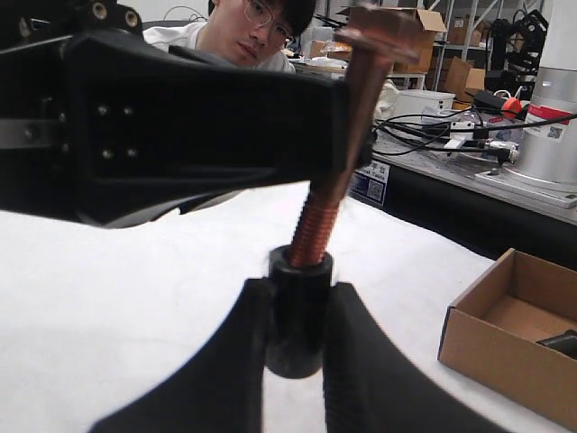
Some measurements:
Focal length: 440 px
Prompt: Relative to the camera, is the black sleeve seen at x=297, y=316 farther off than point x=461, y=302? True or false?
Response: False.

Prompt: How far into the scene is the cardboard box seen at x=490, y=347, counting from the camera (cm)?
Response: 30.0 cm.

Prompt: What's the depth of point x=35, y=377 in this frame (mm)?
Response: 288 mm.

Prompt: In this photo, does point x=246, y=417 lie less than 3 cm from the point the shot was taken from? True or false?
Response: False.

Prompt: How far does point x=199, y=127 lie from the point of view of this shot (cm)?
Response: 10.6 cm.

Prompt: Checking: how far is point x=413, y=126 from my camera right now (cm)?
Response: 81.4 cm.

